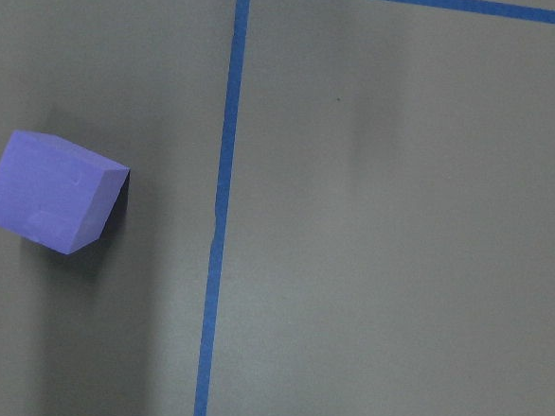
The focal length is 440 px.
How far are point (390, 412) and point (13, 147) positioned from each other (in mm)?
343

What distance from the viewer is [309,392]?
14.06 inches

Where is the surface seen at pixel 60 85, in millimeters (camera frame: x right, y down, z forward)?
(-161, -91, 319)

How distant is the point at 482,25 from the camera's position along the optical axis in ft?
1.114

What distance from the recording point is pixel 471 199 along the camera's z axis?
353 mm

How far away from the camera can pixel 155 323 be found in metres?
0.342

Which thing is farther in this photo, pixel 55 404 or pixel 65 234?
pixel 55 404

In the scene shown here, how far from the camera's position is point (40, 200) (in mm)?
268

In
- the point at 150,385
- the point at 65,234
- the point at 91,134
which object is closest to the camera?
the point at 65,234

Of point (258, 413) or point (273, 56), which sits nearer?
point (273, 56)

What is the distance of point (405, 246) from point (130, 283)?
21.9cm

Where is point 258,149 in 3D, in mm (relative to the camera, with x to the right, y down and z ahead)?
(-15, -45, 336)

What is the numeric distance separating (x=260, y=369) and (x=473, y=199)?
0.715 feet

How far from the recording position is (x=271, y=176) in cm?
33.8

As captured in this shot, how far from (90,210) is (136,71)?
0.376ft

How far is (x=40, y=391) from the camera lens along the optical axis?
34.0 cm

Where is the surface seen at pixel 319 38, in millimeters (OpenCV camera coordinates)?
(32, -129, 331)

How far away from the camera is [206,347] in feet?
1.140

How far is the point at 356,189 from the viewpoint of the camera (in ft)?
1.131

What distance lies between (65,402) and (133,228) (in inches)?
5.87

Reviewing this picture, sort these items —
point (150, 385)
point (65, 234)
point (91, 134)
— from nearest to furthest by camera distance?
point (65, 234), point (91, 134), point (150, 385)

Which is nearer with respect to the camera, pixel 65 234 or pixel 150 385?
pixel 65 234
